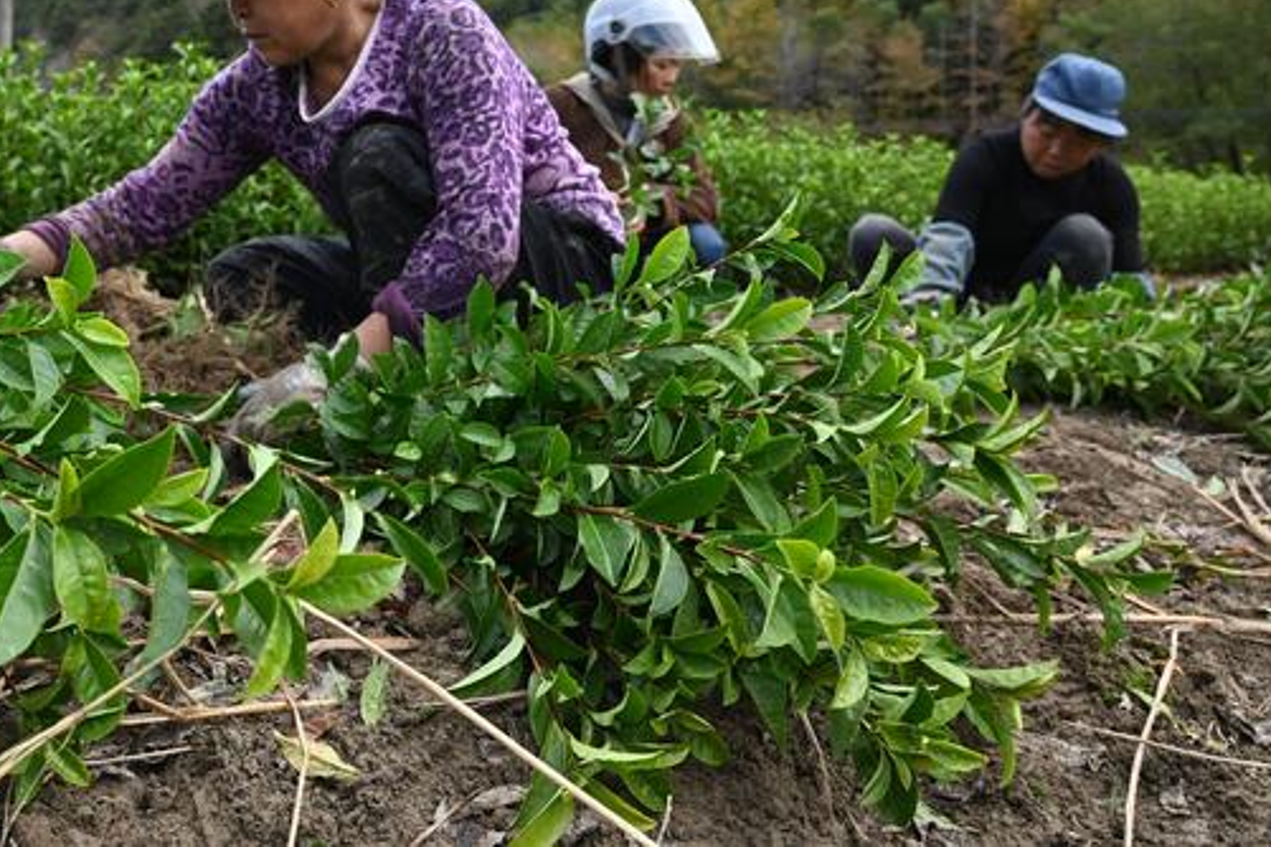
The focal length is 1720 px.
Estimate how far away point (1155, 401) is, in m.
2.637
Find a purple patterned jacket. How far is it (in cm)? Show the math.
Location: (397, 84)
Edge pixels: (31, 226), (564, 130)
Size in the image = √((564 − 31)² + (226 − 130)²) = 542 px
True size ≈ 68.4 cm
Distance = focal length × true size ÷ size in the image = 1720 × 68.4 ÷ 542 = 217.1 cm
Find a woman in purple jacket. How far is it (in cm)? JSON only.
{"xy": [348, 130], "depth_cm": 219.3}
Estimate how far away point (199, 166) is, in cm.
237.4
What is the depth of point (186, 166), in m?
2.370
